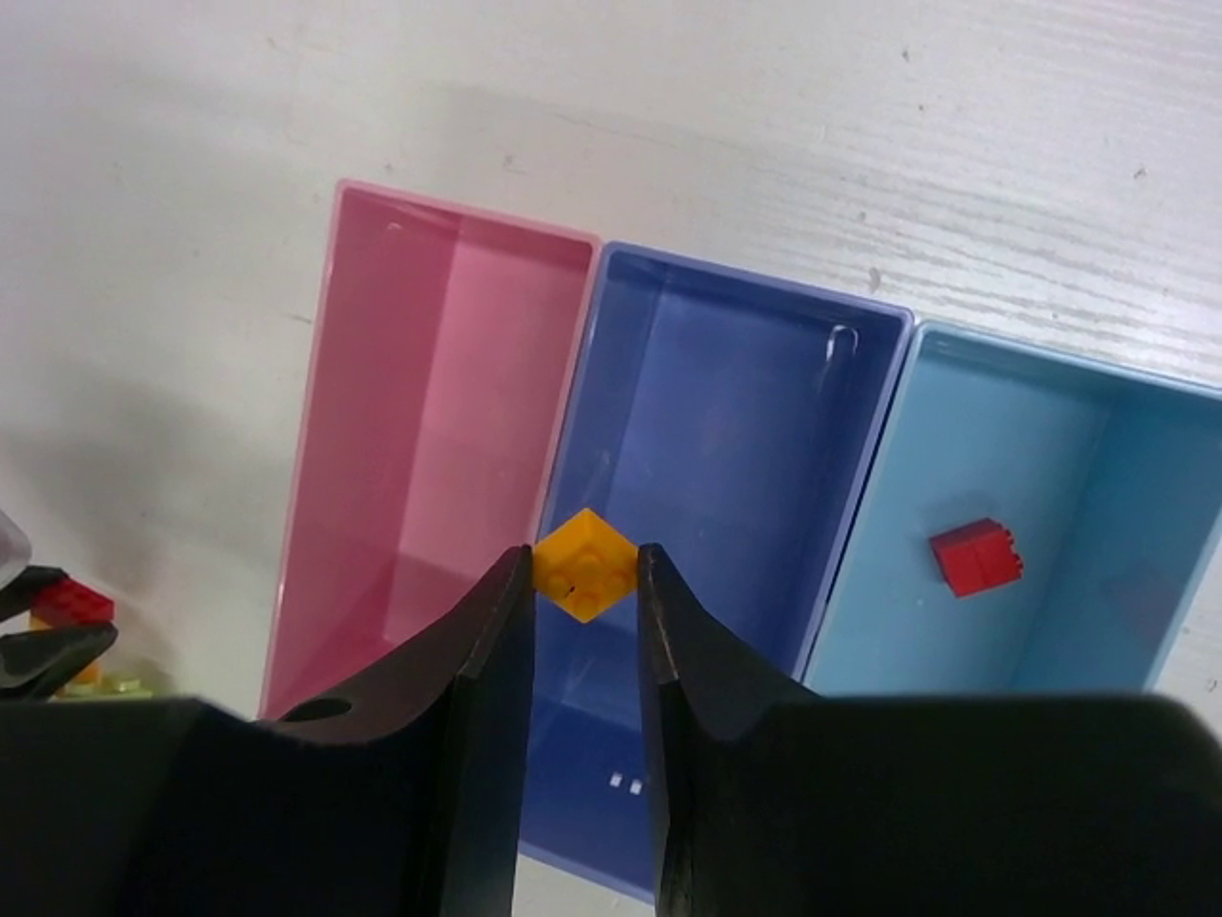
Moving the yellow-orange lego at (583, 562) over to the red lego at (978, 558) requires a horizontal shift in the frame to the right.
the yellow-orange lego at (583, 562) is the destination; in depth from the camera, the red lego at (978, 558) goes closer
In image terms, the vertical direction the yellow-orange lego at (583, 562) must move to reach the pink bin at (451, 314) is up.
